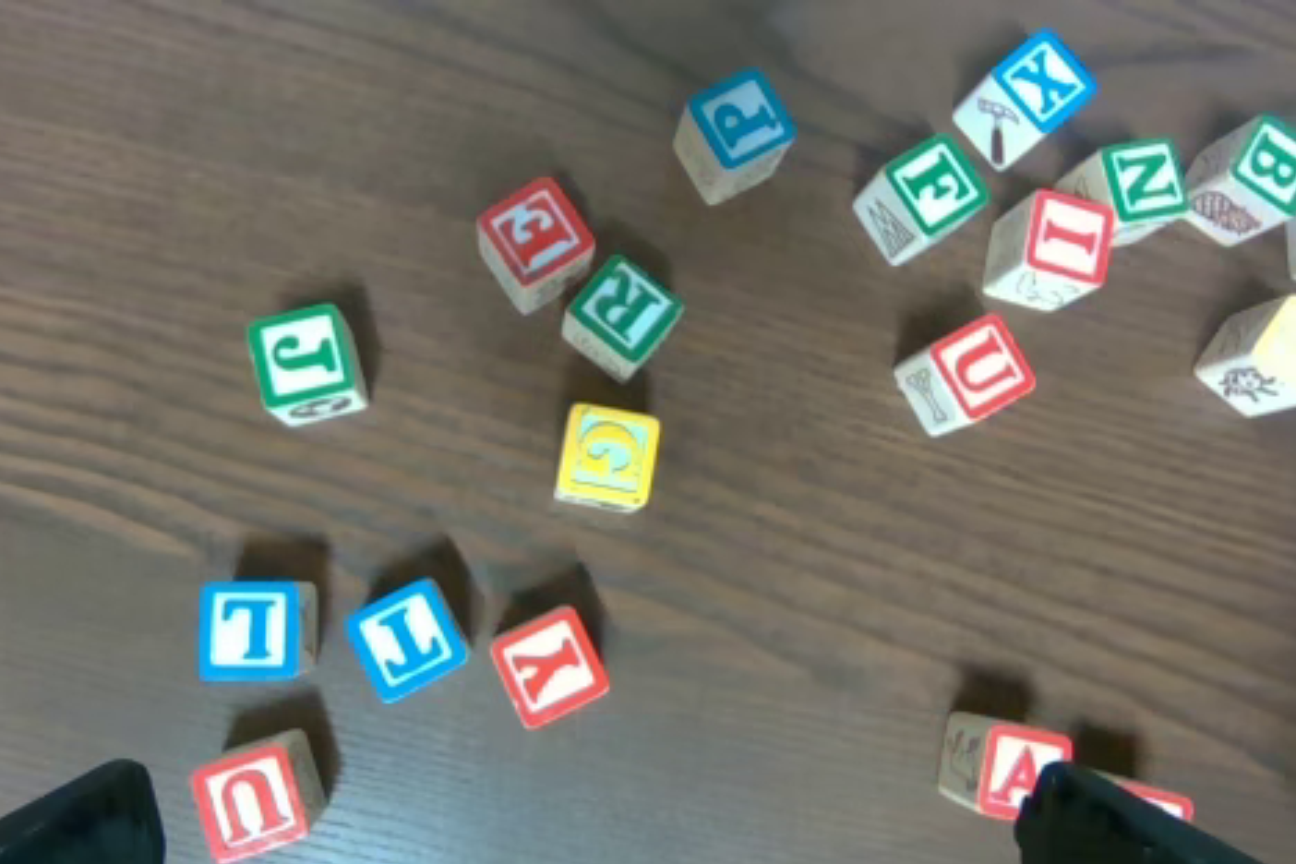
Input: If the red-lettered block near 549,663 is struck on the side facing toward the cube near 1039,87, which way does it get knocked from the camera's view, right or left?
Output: left
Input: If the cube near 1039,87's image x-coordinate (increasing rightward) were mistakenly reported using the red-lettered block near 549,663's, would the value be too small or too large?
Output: too small
